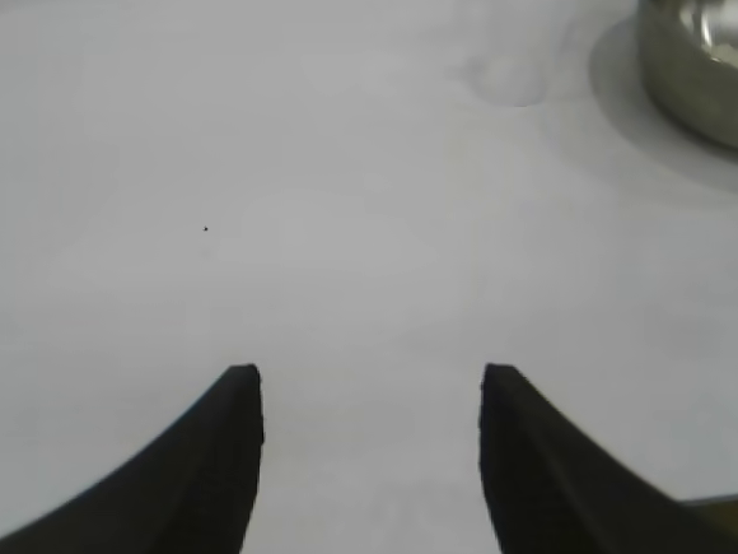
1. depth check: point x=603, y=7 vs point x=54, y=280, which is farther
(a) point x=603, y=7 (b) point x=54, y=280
(a) point x=603, y=7
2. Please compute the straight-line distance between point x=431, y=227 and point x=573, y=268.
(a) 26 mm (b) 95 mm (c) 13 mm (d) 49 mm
(b) 95 mm
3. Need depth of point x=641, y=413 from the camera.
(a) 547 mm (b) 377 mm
(b) 377 mm
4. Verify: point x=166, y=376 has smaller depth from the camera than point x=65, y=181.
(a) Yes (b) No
(a) Yes
